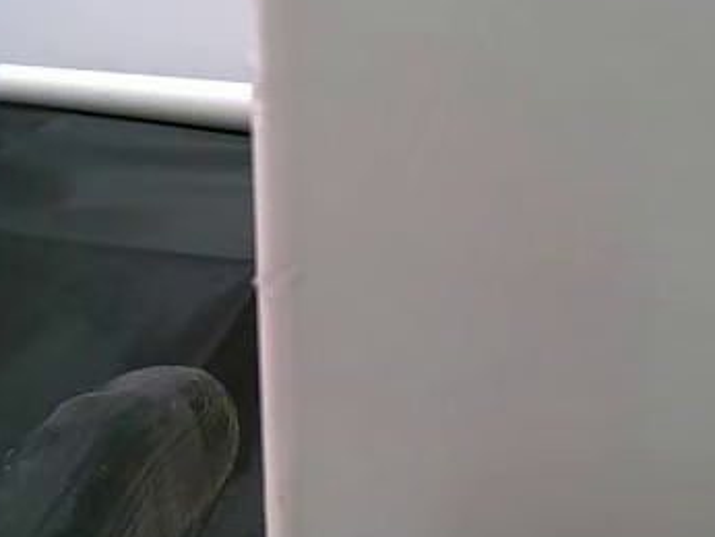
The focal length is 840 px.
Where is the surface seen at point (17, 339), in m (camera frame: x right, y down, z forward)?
(-0.116, 0.024, 0.291)

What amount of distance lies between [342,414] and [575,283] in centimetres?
1.8

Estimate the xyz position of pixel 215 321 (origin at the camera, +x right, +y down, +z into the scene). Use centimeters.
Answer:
(-5.3, 2.0, 31.9)

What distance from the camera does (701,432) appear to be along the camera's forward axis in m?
0.06

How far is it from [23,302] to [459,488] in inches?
11.63

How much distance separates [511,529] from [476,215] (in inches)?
0.90

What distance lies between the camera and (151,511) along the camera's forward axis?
0.07m

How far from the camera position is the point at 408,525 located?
0.06 m

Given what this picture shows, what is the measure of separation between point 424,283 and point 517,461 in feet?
0.05

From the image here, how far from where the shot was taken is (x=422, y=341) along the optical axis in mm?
56

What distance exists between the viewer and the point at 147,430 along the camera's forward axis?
7.4cm

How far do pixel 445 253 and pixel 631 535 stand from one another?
0.02 metres

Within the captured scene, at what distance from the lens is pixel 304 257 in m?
0.06

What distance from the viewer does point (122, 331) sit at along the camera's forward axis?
30.6 centimetres

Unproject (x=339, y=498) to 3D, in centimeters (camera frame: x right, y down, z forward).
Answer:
(-0.1, 1.7, 6.0)

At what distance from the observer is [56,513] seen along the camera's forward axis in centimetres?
6.2

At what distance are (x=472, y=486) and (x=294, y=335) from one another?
16mm

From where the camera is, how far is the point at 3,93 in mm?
703
